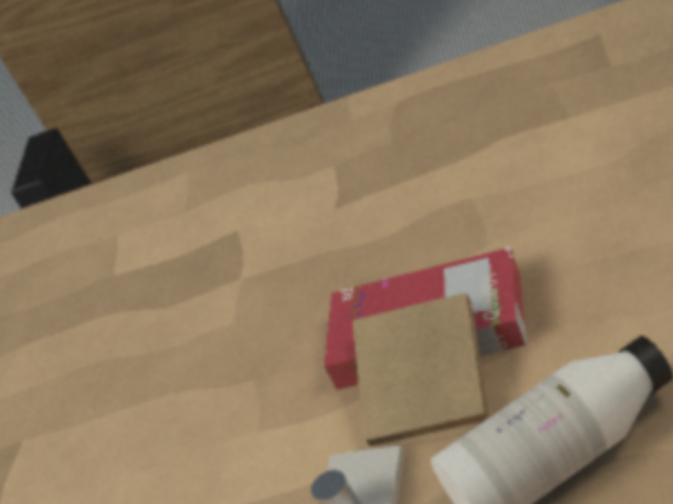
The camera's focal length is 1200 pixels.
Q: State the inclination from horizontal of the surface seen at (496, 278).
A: About 0 deg
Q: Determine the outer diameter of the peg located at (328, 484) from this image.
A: About 0.02 m
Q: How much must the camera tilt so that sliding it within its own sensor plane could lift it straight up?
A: About 35 deg
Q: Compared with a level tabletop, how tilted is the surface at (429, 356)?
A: About 22 deg
